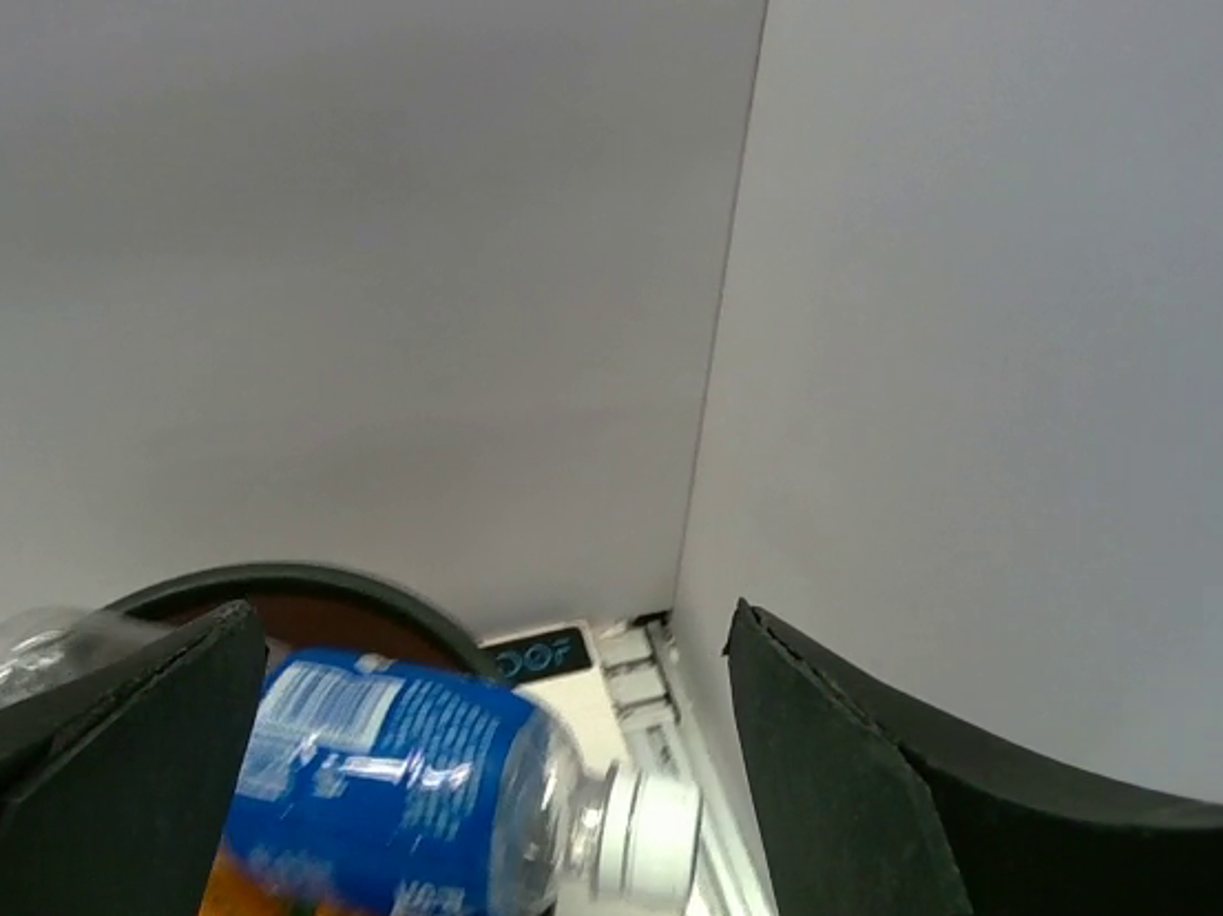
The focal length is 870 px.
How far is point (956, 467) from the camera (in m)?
0.251
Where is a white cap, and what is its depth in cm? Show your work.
Position in the image: (646, 864)
Opposite edges: (639, 900), (661, 776)
Apparent span = sqrt((661 - 639)^2 + (900 - 776)^2) = 126 px
Actual span ≈ 2.9 cm
Distance from the camera = focal length * actual span / apparent span = 870 * 2.9 / 126 = 20.0 cm
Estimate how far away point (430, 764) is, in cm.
20.1
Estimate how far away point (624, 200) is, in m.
0.342
